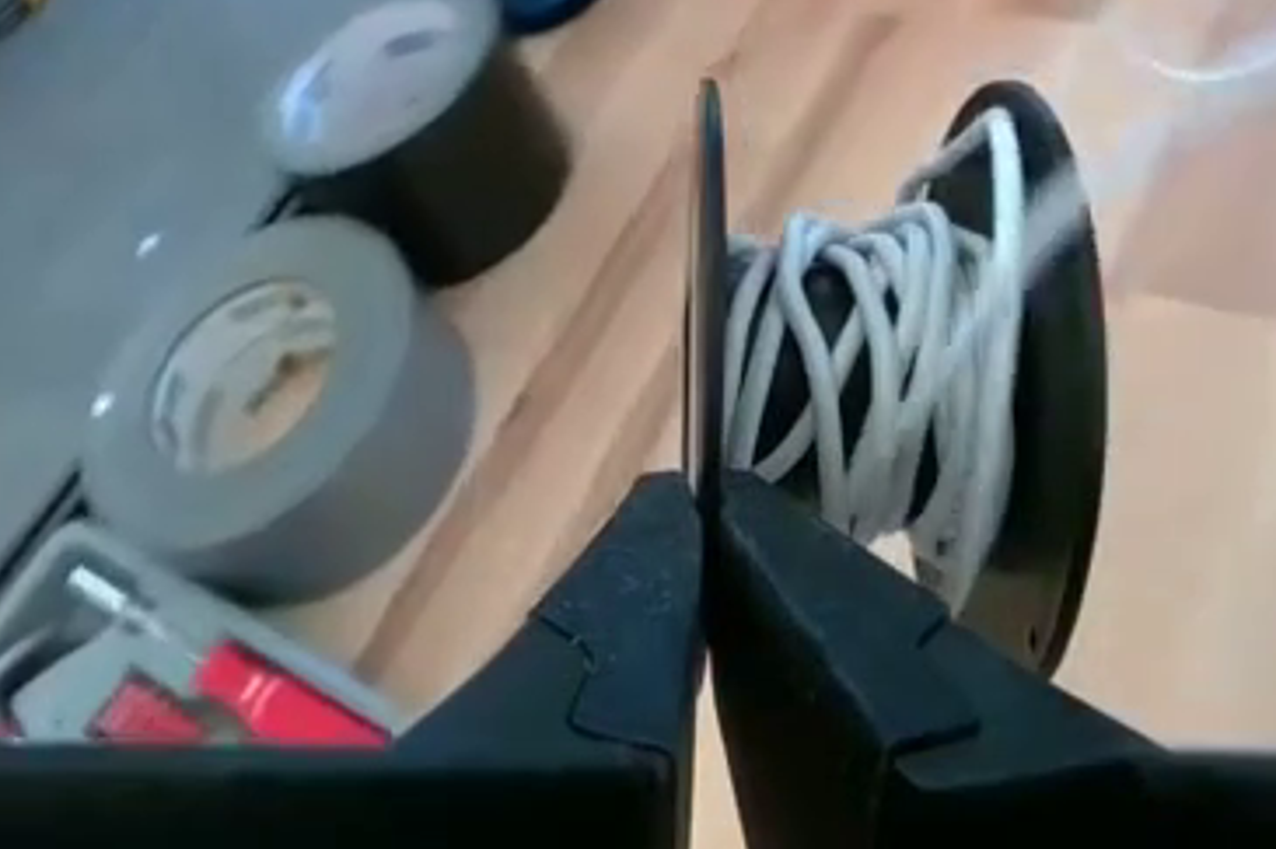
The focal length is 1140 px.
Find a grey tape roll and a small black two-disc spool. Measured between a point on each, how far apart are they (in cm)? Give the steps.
Grey tape roll: pixel (204, 434), depth: about 42.9 cm
Small black two-disc spool: pixel (1022, 613), depth: about 12.4 cm
Difference across the image: about 18.8 cm
Depth difference = 42.9 - 12.4 = 30.5 cm
Total distance = sqrt(difference across the image^2 + depth difference^2) = sqrt(18.8^2 + 30.5^2) = 35.8 cm
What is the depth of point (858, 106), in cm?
42.4
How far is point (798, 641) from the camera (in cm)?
7.1
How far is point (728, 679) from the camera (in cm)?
8.9
